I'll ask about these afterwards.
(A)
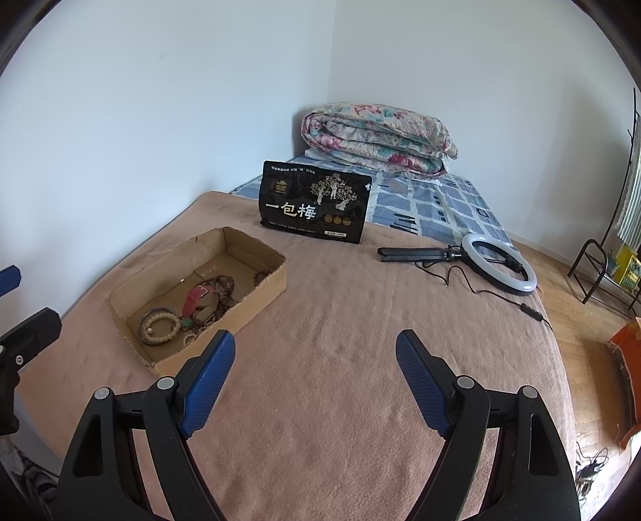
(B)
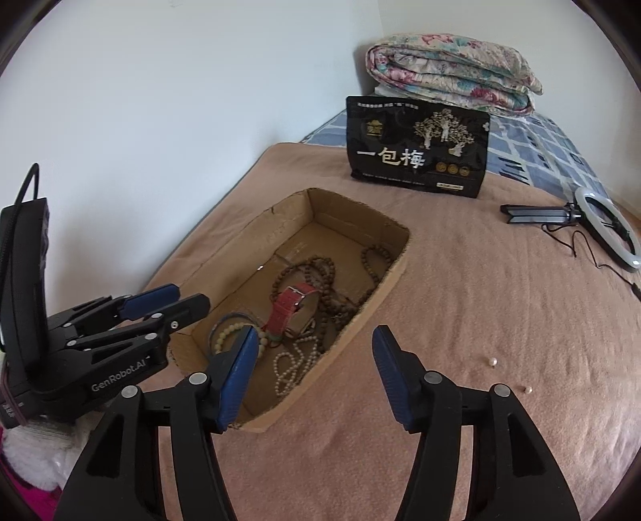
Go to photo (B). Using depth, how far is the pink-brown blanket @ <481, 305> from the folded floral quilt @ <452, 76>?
I get 37.0 inches.
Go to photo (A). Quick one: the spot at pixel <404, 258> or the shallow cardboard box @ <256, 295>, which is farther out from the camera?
It would be the spot at pixel <404, 258>.
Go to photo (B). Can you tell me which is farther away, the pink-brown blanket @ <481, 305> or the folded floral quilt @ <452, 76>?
It's the folded floral quilt.
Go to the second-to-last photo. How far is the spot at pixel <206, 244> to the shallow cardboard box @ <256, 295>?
Estimated: 6.8 inches.
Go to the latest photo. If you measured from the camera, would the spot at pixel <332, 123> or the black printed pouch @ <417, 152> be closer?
Looks like the black printed pouch @ <417, 152>.
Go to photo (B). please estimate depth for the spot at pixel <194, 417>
It's about 2.2 inches away.
